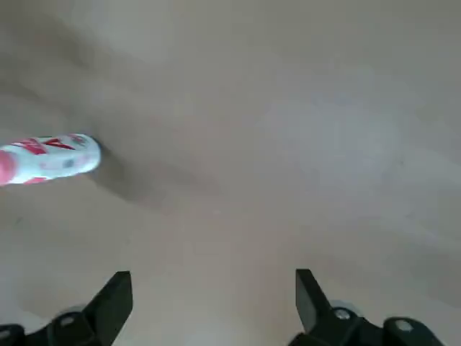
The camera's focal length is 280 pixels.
<question>Which side of the frame should the arm head for if it wants to avoid the pink cap at column 7, row 161: right or left?
A) right
B) left</question>
<answer>A</answer>
<question>Seen from the wrist camera, if the pink cap at column 7, row 161 were carried over to a box held by the gripper, which way would the pink cap at column 7, row 161 move, left or right?
A) right
B) left</question>
<answer>A</answer>
<question>Scanning sideways across the image, starting from which edge, right or left, would the bottle at column 34, row 160 turn up later?
A) left
B) right</question>
<answer>B</answer>
<question>A stop to keep the bottle at column 34, row 160 from being dragged toward the gripper should go on which side of the bottle at column 34, row 160, right or left, in the camera's view?
A) right
B) left</question>
<answer>A</answer>
